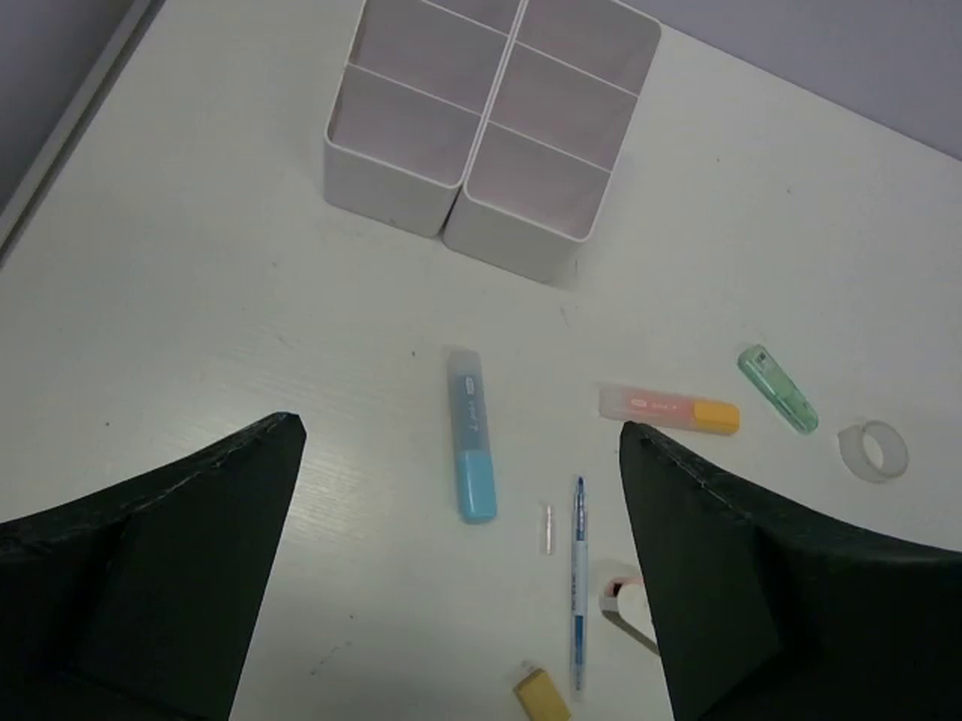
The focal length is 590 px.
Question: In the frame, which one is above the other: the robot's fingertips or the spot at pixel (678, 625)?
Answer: The robot's fingertips

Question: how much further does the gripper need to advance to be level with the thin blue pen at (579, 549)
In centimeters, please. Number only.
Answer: 7.9

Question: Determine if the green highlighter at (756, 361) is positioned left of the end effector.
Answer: No

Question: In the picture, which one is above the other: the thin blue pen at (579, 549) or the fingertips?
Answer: The fingertips

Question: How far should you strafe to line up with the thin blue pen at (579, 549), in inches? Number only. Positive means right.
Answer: +2.9

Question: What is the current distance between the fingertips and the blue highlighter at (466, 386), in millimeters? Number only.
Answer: 260

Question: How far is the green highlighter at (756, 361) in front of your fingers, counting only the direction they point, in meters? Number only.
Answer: 0.233

